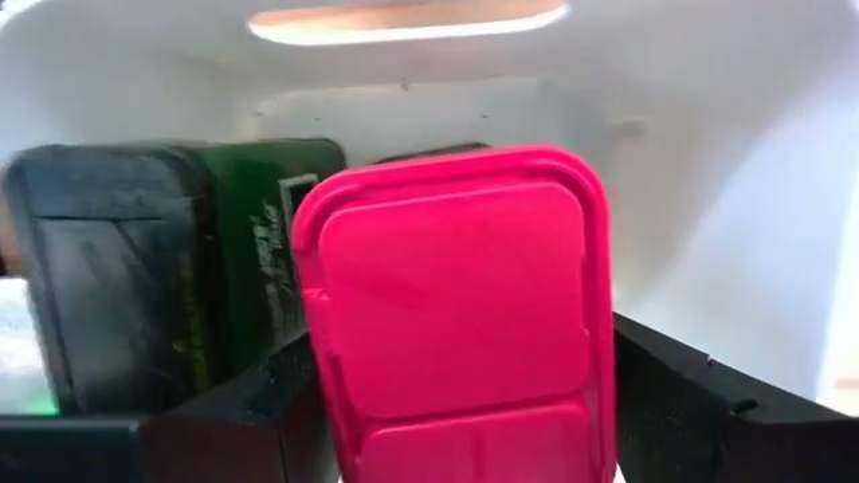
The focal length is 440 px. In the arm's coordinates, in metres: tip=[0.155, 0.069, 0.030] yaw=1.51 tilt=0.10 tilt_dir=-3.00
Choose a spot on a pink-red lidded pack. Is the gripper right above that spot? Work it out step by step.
Pink-red lidded pack: at (457, 294)
Where the gripper would land: (473, 321)
Offset right in the image ~ -0.005 m
Offset up in the image ~ 0.022 m
Image right, in the arm's axes = (cos(yaw), sin(yaw)) = (cos(1.51), sin(1.51)) = (0.061, 0.998)
Image up, in the arm's axes = (-sin(yaw), cos(yaw)) = (-0.998, 0.061)
Move = offset right * image right + offset up * image up = -0.005 * (0.061, 0.998) + 0.022 * (-0.998, 0.061) = (-0.022, -0.004) m
New position = tip + move = (0.155, 0.069) + (-0.022, -0.004) = (0.133, 0.065) m
Distance to move = sqrt((-0.022)**2 + (-0.004)**2) = 0.022 m
Lined up (within 0.02 m)? 0.022 >= 0.02, so no
